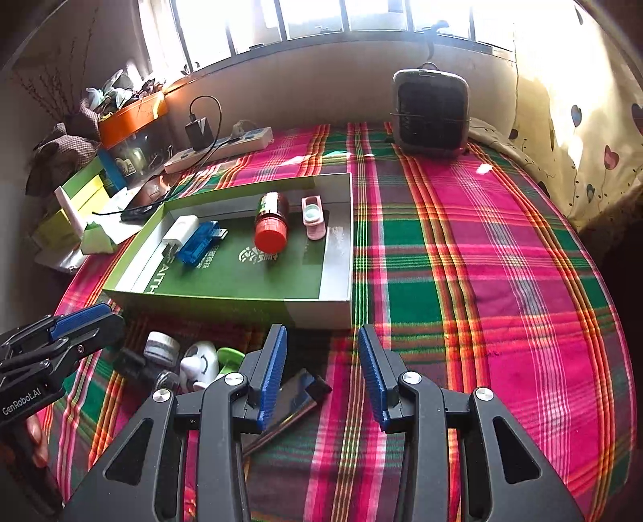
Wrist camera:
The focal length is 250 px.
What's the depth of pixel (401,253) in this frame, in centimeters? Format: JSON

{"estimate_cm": 19.9}

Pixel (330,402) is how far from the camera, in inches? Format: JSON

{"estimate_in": 5.1}

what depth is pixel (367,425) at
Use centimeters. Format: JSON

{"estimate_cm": 11.7}

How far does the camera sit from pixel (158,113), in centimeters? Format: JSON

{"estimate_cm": 46.9}

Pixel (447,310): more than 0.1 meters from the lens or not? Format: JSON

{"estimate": true}

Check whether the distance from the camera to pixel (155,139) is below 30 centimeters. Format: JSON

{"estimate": false}

